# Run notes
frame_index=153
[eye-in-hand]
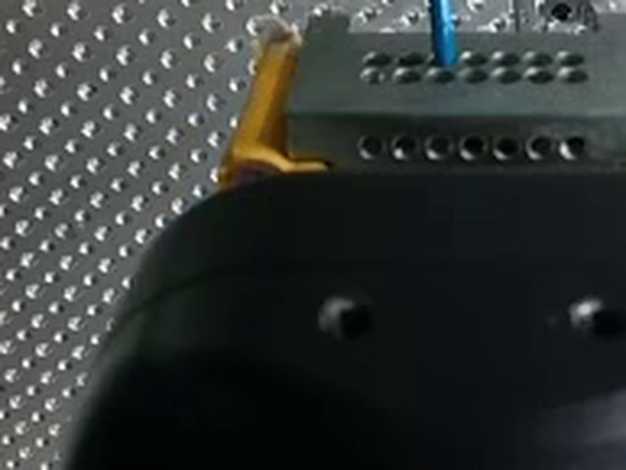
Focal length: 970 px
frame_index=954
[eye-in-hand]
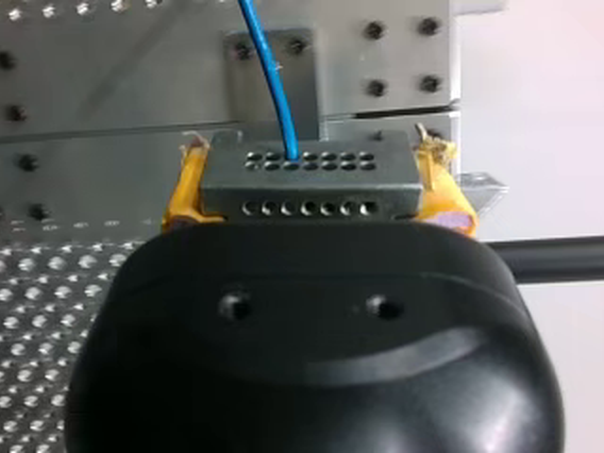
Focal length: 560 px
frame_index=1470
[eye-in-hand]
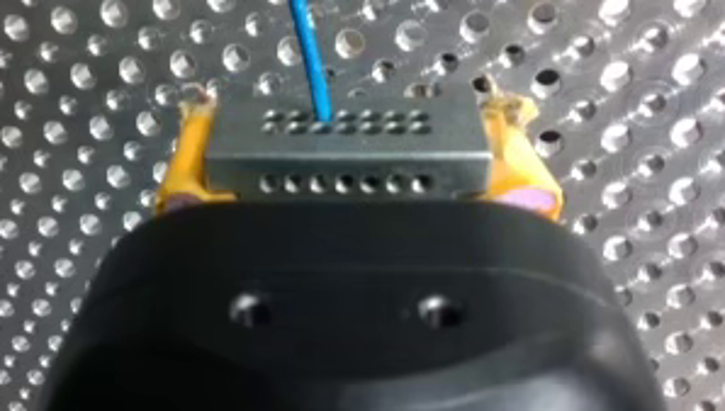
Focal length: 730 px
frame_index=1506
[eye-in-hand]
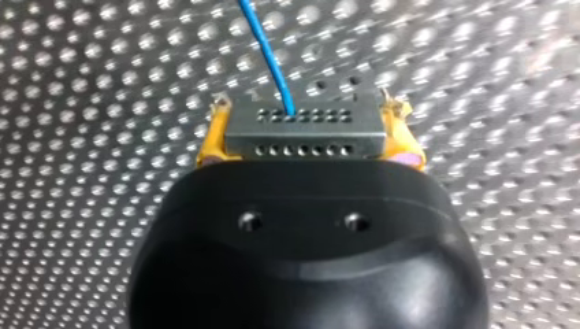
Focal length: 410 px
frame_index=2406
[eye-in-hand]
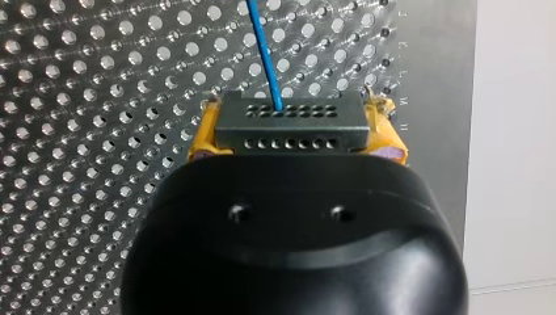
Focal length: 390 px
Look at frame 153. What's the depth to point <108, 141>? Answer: 49.3 centimeters
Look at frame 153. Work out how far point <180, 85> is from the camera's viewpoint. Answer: 47.3 centimeters
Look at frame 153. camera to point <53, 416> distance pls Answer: 60.1 centimeters
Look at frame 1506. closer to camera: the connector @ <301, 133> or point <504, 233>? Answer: the connector @ <301, 133>
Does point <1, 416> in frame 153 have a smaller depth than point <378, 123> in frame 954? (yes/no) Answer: no
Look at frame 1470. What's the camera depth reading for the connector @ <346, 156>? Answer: 11.7 centimeters
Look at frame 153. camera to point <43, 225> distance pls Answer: 52.7 centimeters
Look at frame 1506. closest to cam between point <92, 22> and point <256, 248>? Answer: point <256, 248>
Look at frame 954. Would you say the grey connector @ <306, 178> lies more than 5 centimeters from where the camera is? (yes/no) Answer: yes
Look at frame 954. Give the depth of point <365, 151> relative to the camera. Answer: 12.9 centimeters
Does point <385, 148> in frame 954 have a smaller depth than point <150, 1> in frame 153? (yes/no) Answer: yes
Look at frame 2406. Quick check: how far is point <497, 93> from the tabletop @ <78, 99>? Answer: 78.8 centimeters
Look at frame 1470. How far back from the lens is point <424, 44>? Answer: 23.4 centimeters
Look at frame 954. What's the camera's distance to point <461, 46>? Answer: 33.6 centimeters
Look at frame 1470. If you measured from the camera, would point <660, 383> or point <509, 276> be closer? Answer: point <509, 276>
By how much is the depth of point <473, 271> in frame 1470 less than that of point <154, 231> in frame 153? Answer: 43.9 centimeters
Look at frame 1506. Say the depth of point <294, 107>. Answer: 12.7 centimeters
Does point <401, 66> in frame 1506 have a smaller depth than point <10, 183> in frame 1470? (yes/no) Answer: yes
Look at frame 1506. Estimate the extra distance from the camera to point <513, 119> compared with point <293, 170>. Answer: 13.7 centimeters
